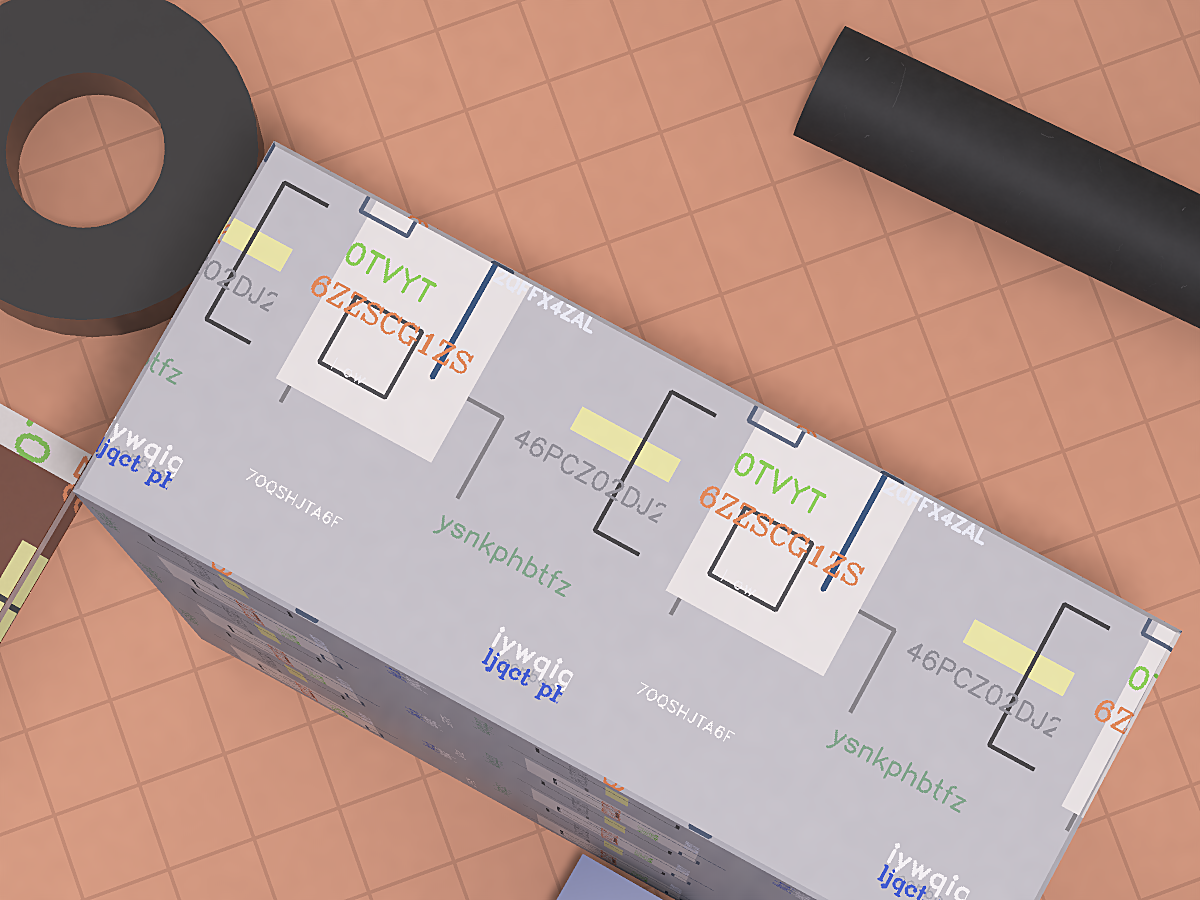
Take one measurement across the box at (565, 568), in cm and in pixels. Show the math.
True size ≈ 15.8 cm
Opposite edges: (155, 347), (1070, 841)
Apparent size = √((1070 - 155)² + (841 - 347)²) = 1040 px
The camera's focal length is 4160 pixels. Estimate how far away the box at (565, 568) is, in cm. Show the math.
Distance from the camera = focal length × true size / apparent size = 4160 × 15.8 / 1040 = 63.2 cm
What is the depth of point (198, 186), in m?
0.835
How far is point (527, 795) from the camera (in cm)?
76.1
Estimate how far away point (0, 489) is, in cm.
82.6
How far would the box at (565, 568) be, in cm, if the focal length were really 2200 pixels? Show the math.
Distance from the camera = focal length × true size / apparent size = 2200 × 15.8 / 1040 = 33.4 cm
